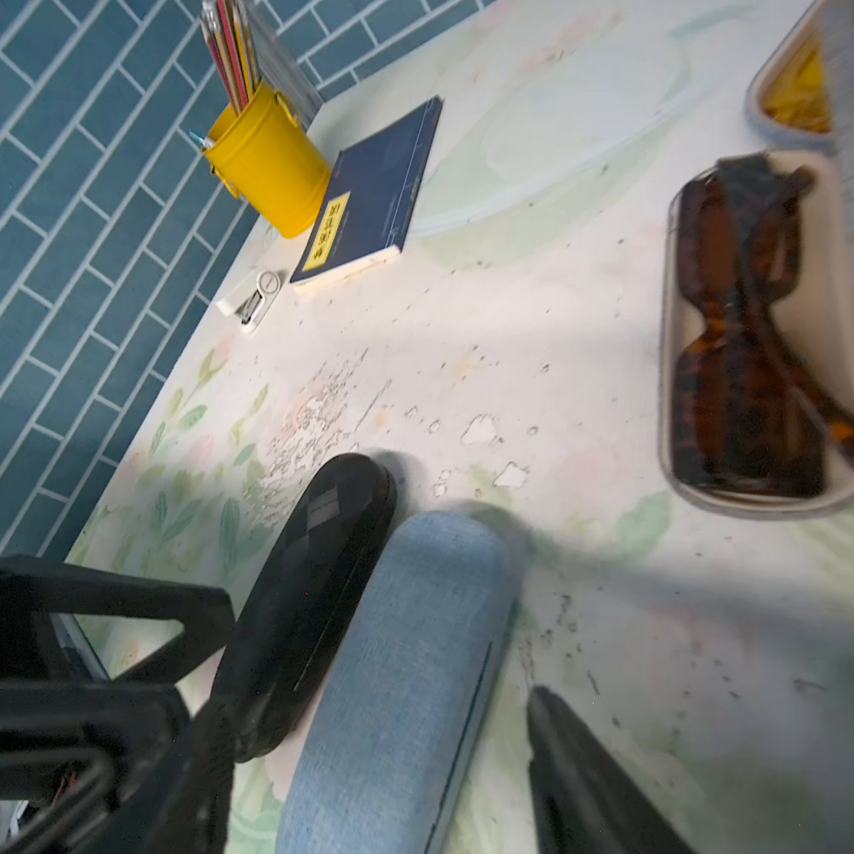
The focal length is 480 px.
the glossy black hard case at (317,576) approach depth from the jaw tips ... 13.0 cm
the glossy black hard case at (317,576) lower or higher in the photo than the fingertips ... higher
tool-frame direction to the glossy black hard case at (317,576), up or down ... down
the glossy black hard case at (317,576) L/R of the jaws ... left
